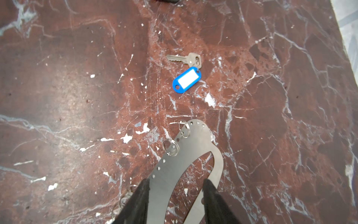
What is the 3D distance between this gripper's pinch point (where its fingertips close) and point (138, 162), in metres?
0.070

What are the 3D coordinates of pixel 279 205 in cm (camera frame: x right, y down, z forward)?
(15.6, 12.8, 18.5)

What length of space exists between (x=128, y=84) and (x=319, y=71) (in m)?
0.372

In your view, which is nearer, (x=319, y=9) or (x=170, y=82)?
(x=170, y=82)

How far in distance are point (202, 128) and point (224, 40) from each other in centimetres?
14.7

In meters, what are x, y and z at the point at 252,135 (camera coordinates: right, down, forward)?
(0.120, 0.032, 0.194)

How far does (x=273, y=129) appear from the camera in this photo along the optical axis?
20.6 cm

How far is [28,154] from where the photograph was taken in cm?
12.7

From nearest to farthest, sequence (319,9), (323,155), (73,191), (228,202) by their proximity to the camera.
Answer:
1. (73,191)
2. (228,202)
3. (323,155)
4. (319,9)

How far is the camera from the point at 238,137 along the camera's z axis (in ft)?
0.617

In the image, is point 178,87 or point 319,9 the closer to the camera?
point 178,87

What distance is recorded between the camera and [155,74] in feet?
0.573

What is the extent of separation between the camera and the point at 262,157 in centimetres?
19.2

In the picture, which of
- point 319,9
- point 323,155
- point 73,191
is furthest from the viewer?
point 319,9

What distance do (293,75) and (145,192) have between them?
0.311 meters

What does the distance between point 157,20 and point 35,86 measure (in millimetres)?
172

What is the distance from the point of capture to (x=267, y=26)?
245 millimetres

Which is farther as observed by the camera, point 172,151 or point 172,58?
point 172,58

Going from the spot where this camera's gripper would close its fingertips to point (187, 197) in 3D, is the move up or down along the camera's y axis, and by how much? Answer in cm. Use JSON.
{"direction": "down", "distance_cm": 4.8}

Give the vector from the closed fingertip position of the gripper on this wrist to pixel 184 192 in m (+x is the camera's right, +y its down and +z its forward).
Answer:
(0.014, 0.042, 0.063)

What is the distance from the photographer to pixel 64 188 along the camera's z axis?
0.426 ft

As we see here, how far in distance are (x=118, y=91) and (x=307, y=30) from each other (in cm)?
40.5

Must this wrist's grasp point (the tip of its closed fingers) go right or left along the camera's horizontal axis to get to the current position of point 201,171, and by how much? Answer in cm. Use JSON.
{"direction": "right", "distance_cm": 3.6}

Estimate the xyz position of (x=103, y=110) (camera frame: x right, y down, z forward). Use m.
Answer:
(-0.085, -0.003, 0.151)

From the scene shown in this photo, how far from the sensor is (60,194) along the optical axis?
12.8cm

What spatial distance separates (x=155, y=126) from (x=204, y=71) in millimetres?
108

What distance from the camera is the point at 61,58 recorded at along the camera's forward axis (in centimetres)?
15.0
